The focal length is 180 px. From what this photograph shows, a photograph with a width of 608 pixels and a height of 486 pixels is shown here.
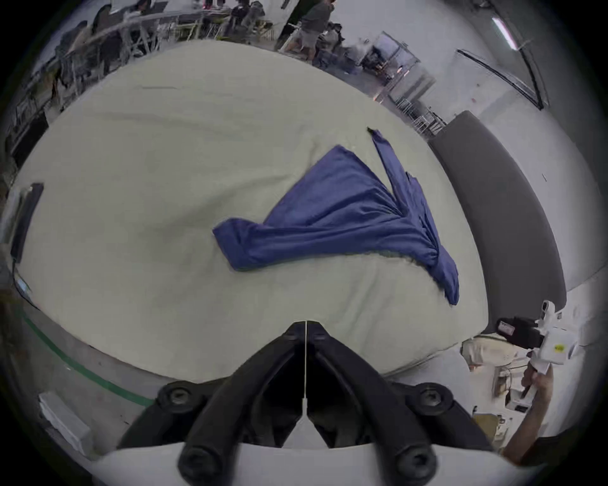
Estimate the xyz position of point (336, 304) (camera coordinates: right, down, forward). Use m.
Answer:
(0.045, 0.086, 0.243)

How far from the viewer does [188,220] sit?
7.87 inches

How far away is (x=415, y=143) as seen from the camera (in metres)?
0.853

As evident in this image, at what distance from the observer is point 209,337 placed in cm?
16.5

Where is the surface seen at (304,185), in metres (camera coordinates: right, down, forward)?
(0.000, -0.100, 0.300)

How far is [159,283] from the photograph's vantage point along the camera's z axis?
0.525 ft

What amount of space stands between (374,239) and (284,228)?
0.160 meters

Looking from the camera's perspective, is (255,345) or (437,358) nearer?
(255,345)

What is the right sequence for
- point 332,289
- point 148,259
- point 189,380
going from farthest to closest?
1. point 332,289
2. point 148,259
3. point 189,380

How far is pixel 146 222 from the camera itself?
17.3 centimetres

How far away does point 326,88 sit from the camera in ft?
2.020

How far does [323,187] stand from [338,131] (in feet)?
0.864

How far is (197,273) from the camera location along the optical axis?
0.184m

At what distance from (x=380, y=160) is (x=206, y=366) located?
0.618 meters

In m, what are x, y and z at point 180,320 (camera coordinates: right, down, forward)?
(-0.136, 0.085, 0.158)

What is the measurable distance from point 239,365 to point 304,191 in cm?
27.0

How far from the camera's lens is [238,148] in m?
0.276

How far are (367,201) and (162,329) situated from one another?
15.56 inches

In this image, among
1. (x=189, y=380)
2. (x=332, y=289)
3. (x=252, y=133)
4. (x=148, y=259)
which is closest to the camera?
(x=189, y=380)

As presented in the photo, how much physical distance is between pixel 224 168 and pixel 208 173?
0.090ft

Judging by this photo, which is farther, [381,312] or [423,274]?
[423,274]

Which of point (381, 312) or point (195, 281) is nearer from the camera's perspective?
point (195, 281)

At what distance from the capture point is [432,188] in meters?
0.631
